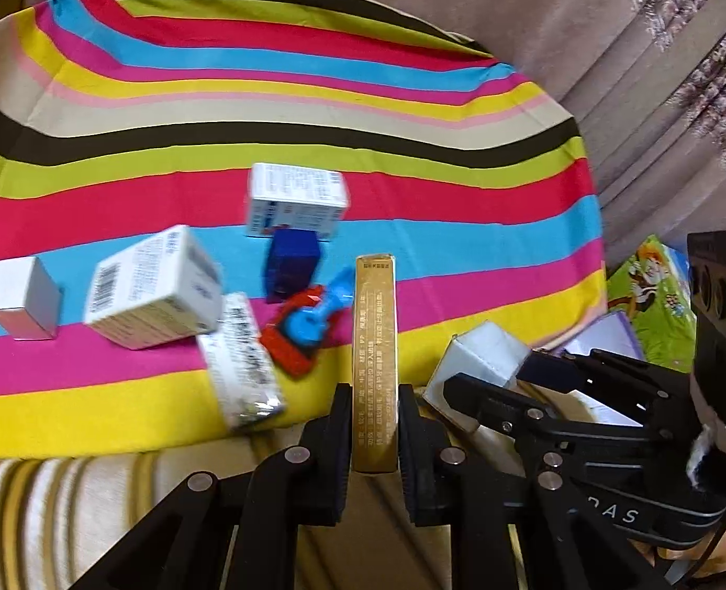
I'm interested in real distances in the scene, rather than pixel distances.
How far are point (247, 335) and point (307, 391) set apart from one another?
0.167 ft

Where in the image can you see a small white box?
(20, 298)

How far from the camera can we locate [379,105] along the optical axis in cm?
42.7

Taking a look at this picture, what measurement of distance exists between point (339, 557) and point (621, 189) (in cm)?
119.1

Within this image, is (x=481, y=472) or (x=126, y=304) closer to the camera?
(x=481, y=472)

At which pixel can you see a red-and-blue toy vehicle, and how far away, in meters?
[306,325], 0.166 meters

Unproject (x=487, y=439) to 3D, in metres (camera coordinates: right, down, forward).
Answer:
(0.061, 0.071, 0.139)

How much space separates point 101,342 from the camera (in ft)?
0.477

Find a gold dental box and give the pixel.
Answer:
[374, 364]

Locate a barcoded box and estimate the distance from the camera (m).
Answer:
[154, 289], 0.119 m

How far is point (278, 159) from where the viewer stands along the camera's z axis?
278 mm

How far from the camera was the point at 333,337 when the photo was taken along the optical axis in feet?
0.687

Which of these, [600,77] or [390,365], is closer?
[390,365]

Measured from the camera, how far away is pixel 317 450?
7.9cm

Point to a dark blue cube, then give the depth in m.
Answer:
(292,264), 0.174 m

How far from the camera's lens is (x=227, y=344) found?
6.14 inches

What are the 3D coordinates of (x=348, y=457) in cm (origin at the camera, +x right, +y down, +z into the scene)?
(-0.5, 4.7, 8.6)

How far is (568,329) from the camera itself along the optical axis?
0.323m

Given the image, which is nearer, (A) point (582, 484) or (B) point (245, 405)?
(A) point (582, 484)

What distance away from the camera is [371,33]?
0.443 m

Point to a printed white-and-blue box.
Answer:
(294, 205)

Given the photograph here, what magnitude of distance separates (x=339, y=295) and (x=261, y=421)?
0.080 metres

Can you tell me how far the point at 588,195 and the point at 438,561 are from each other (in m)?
0.487
